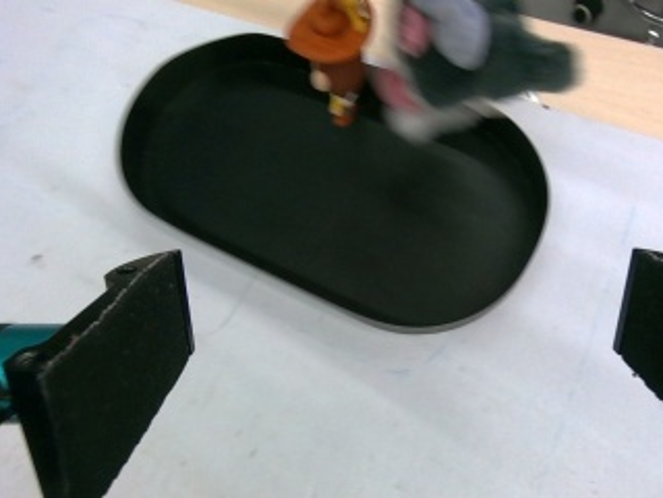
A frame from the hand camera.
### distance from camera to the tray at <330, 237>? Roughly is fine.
Approximately 0.30 meters.

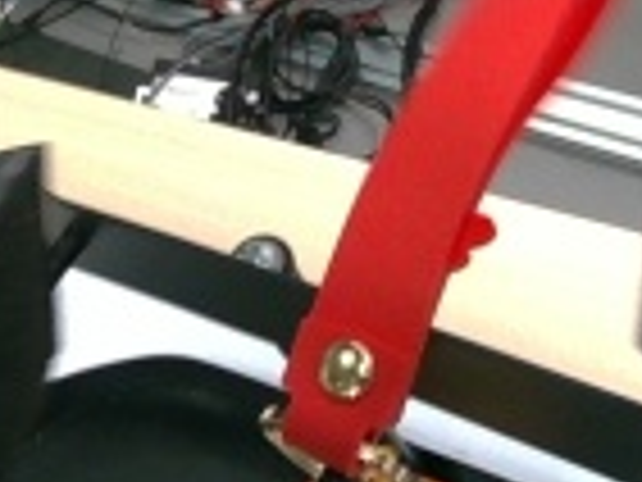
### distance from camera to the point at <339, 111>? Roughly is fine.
Approximately 1.24 meters.

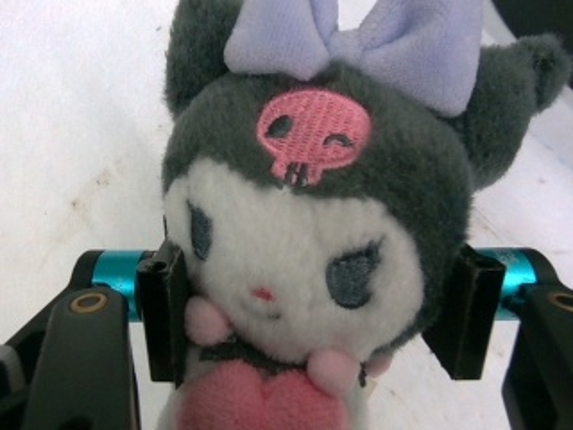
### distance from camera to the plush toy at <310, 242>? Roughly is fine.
Approximately 0.05 meters.

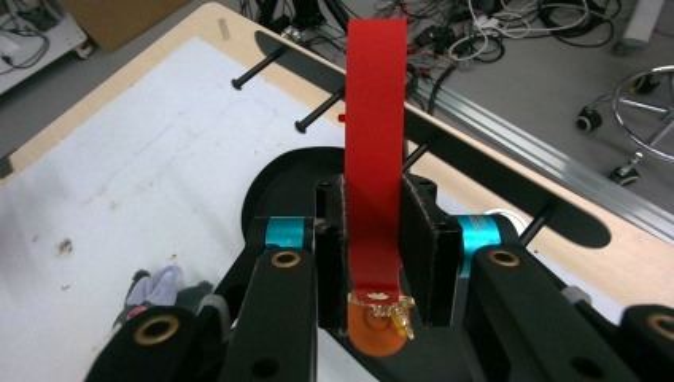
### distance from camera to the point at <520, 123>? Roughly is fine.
Approximately 1.13 meters.

